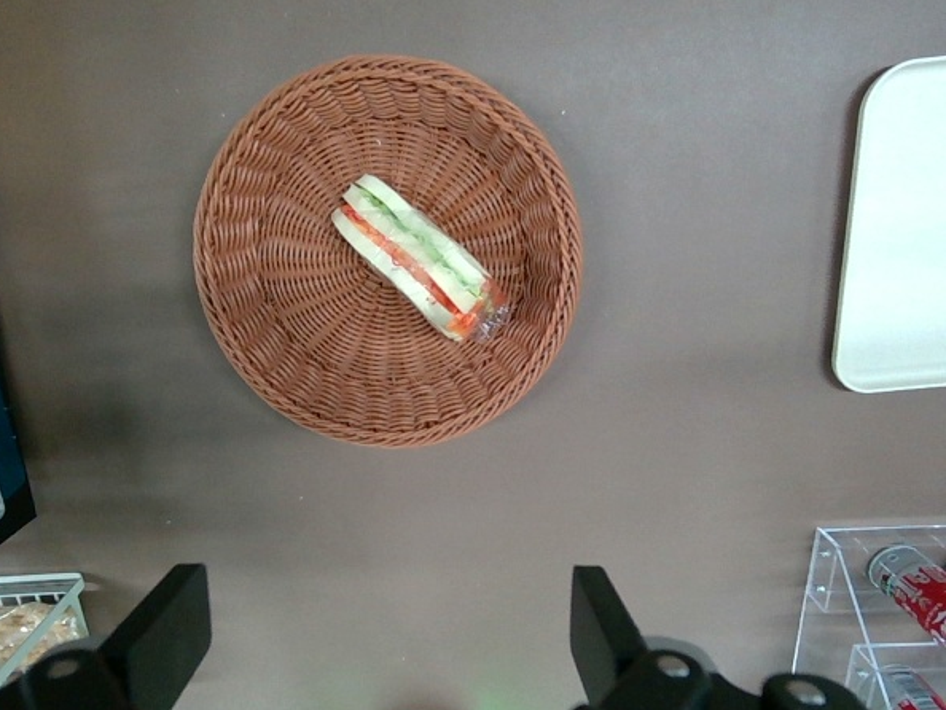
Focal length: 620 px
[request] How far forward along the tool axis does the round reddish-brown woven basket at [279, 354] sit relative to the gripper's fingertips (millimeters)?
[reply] 363 millimeters.
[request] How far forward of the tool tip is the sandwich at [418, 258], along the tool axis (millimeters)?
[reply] 276 millimeters.
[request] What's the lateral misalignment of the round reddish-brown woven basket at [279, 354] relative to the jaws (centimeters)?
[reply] Left: 12.1 centimeters.
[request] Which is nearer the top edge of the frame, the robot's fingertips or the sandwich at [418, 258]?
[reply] The sandwich at [418, 258].
